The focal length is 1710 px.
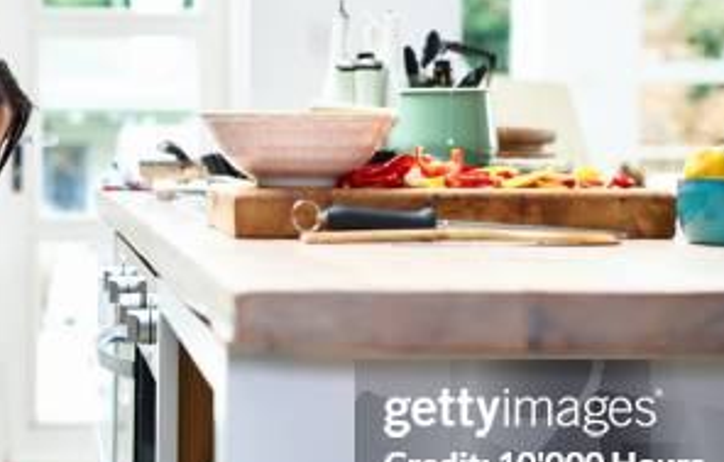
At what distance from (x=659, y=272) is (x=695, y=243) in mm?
401

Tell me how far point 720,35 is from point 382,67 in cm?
381

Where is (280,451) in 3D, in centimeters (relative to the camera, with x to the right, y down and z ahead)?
(-5, 14, 111)

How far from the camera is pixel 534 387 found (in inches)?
45.9

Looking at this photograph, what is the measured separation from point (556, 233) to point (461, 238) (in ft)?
0.29

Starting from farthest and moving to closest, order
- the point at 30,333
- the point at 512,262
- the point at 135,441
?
the point at 30,333, the point at 135,441, the point at 512,262

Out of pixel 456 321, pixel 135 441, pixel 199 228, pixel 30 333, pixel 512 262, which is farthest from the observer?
pixel 30 333

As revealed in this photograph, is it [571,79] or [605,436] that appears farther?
[571,79]

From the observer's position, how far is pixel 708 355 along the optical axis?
1.15m

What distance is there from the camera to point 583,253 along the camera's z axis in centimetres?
151

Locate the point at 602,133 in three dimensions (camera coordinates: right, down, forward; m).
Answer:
(0.85, -0.35, 6.18)

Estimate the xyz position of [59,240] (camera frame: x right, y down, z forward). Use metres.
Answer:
(-0.94, 0.03, 5.28)

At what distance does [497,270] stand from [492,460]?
163mm

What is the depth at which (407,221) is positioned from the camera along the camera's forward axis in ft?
5.16

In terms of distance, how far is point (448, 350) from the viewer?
111cm

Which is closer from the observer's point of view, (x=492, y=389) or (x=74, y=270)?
(x=492, y=389)

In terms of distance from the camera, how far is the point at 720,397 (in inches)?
46.3

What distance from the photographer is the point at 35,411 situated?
5.26m

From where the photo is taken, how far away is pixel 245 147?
67.4 inches

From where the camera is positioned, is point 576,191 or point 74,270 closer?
point 576,191

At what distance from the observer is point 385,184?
187 cm

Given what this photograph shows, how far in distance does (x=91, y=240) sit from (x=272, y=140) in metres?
3.61

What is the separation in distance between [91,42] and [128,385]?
2.75 metres
